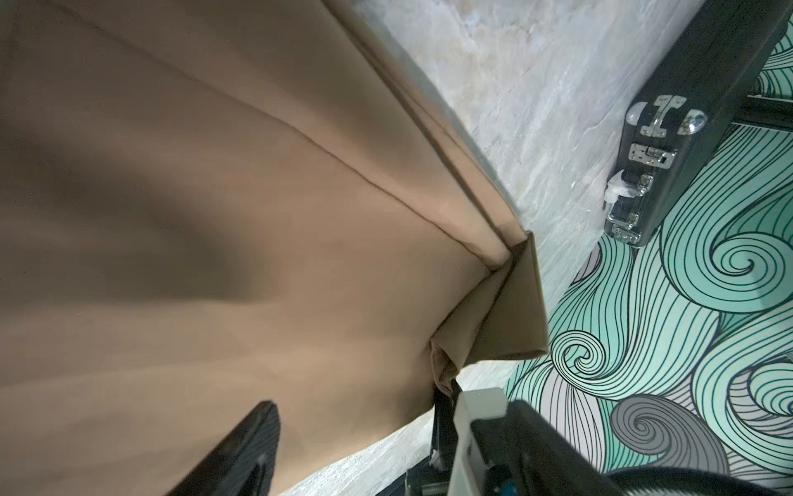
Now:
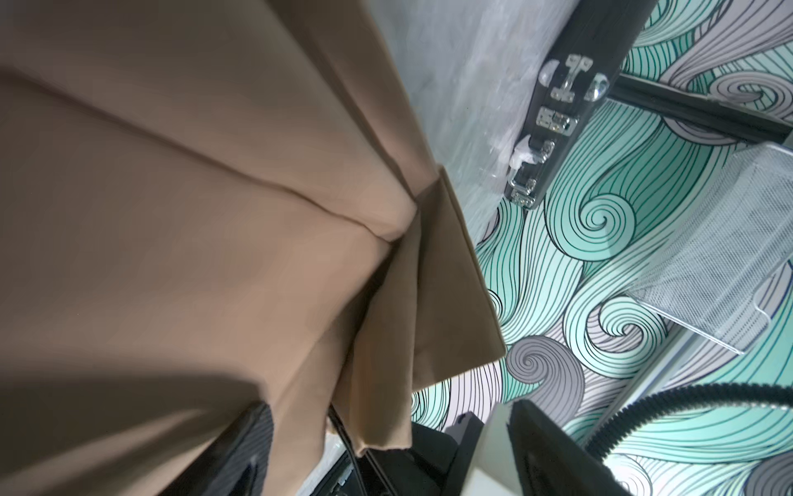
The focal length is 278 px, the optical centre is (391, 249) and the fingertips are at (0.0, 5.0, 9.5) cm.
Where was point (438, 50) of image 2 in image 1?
[503, 120]
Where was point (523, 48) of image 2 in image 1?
[595, 101]
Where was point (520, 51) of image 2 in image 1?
[592, 103]
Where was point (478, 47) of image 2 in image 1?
[540, 112]
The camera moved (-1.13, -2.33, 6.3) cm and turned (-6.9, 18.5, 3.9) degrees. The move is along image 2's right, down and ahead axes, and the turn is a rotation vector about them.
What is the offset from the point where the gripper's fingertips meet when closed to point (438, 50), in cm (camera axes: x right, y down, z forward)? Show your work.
In image 1: (503, 120)
Lens distortion: small
Without the rotation = (503, 120) rotated by (6.9, -18.5, -3.9) degrees = (402, 83)
Shift in x = 402 - 438 = -36 px
Pixels from centre = 402 - 391 = 11 px
Depth = (focal length * move right - pixels from centre * move ahead) / shift = (278 * (-1.13) - 11 * 6.3) / (-36) = (-314.14 - 69.3) / (-36) = -383.44 / (-36) = 10.7 cm
Right of the camera: about 1.8 cm
Down from the camera: about -7.2 cm
From the fingertips = (right, down, depth) - fingertips = (1.8, -7.2, 10.7) - (0.0, 5.0, 9.5) = (1.8, -12.2, 1.2) cm
Between the fingers? no
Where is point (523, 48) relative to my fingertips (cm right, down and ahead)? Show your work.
In image 1: (595, 101)
Lens distortion: small
Without the rotation = (595, 101) rotated by (6.9, -18.5, -3.9) degrees = (479, 73)
Shift in x = 479 - 523 = -44 px
Pixels from centre = 479 - 391 = 88 px
Depth = (focal length * move right - pixels from centre * move ahead) / shift = (278 * (-1.13) - 88 * 6.3) / (-44) = (-314.14 - 554.4) / (-44) = -868.54 / (-44) = 19.7 cm
Right of the camera: about 9.3 cm
Down from the camera: about -13.4 cm
From the fingertips = (right, down, depth) - fingertips = (9.3, -13.4, 19.7) - (0.0, 5.0, 9.5) = (9.3, -18.4, 10.2) cm
Between the fingers? no
